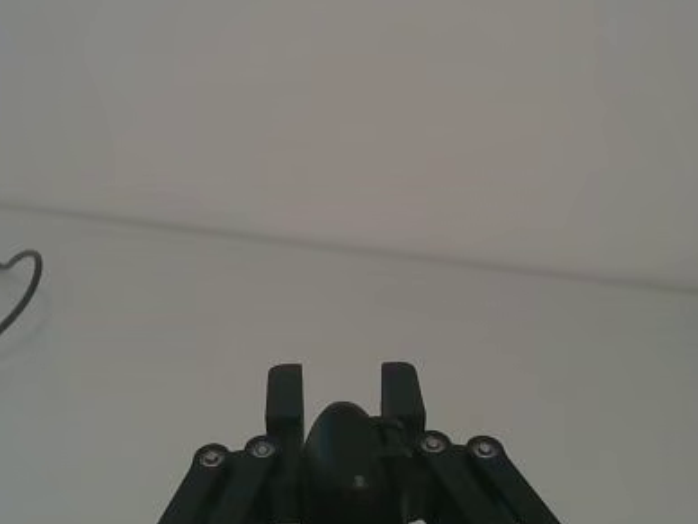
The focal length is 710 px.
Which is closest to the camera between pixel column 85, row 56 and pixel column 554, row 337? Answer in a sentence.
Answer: It looks like pixel column 554, row 337 is nearer.
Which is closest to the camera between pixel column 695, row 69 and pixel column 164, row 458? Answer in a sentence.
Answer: It looks like pixel column 164, row 458 is nearer.
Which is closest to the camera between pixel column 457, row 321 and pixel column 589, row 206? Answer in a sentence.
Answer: It looks like pixel column 457, row 321 is nearer.
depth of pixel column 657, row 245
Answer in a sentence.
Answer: It's 59.4 cm away.
